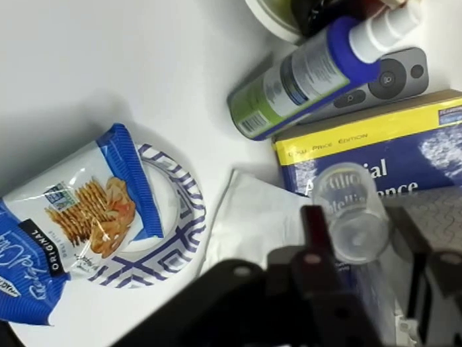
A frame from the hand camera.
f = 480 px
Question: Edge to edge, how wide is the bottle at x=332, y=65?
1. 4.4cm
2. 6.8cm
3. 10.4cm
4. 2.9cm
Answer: 1

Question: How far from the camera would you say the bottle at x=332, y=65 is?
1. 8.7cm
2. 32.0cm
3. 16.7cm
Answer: 2

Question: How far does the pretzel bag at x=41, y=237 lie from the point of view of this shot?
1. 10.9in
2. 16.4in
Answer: 2

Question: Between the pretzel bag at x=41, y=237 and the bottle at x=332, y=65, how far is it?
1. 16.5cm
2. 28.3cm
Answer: 2

